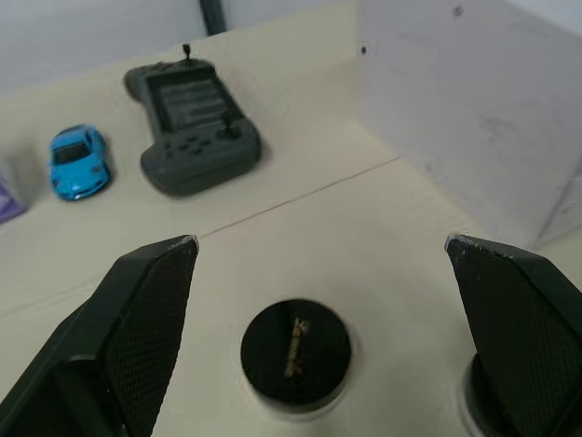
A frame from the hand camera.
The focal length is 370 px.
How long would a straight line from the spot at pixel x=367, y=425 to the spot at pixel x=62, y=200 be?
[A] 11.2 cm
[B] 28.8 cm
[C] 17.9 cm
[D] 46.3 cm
[B]

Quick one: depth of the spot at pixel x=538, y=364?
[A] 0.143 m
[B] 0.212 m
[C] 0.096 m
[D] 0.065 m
[D]

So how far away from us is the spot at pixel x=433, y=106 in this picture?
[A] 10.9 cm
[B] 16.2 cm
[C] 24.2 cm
[C]

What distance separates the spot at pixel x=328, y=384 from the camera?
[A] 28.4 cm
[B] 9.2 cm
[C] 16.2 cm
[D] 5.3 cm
[C]

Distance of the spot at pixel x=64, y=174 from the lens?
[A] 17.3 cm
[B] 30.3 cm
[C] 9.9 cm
[B]

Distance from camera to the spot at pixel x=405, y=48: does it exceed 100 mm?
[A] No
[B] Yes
[B]

